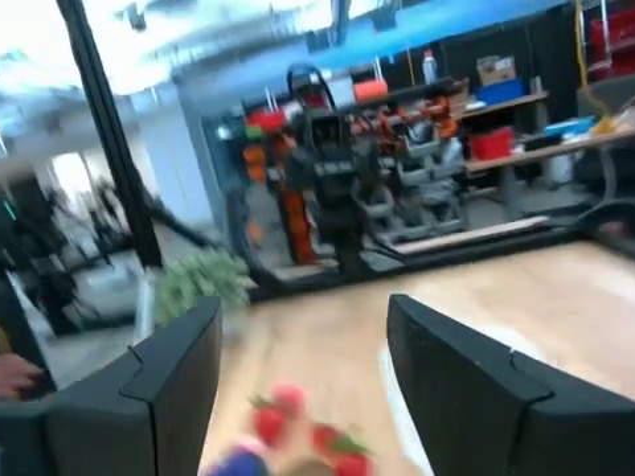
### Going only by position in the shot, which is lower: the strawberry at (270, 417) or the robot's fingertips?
the strawberry at (270, 417)

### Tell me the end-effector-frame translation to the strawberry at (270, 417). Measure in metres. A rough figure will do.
left by 0.00, then down by 0.24, then forward by 0.23

